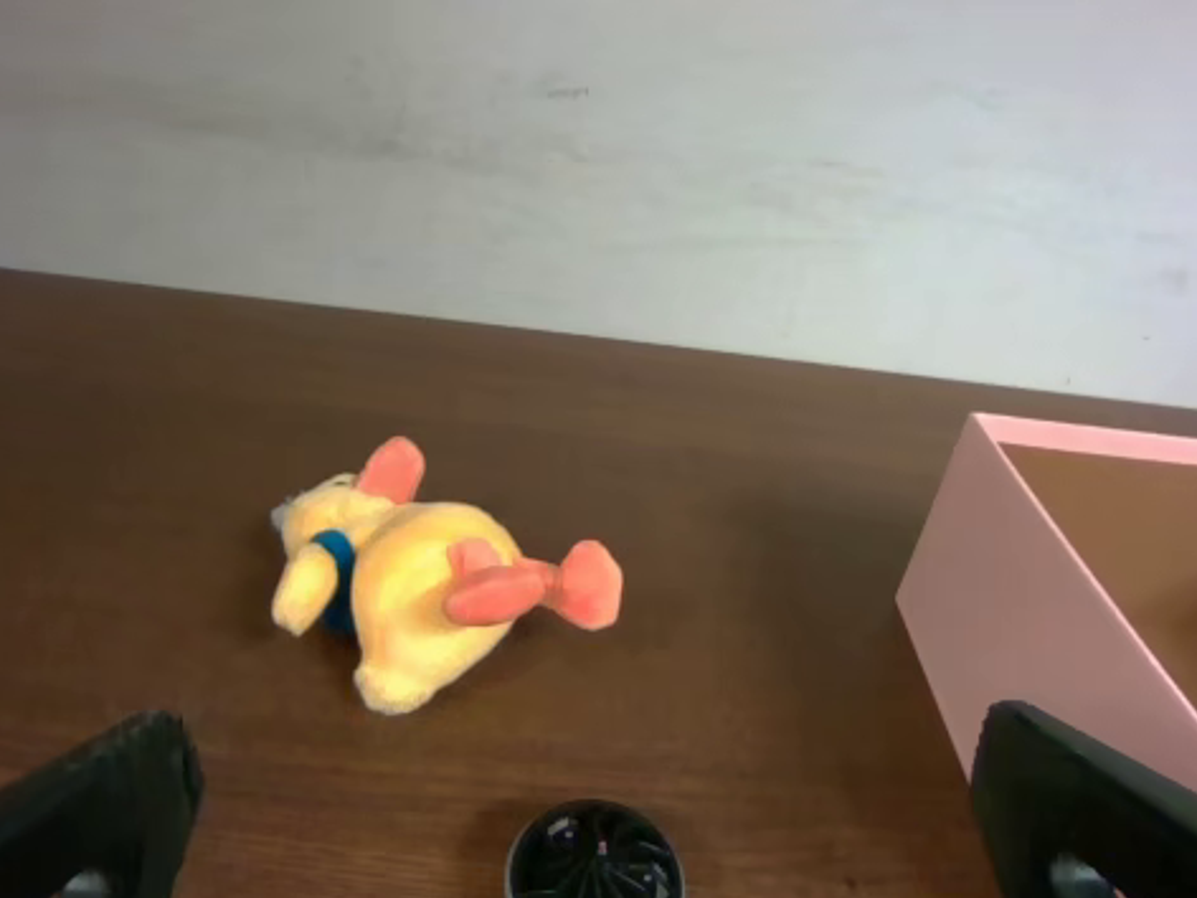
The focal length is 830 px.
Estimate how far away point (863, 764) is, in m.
0.31
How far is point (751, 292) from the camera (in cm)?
60.1
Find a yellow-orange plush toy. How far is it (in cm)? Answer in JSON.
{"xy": [412, 572], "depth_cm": 29.5}
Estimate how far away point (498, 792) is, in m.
0.28
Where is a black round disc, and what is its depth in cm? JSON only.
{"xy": [592, 853], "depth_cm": 24.2}
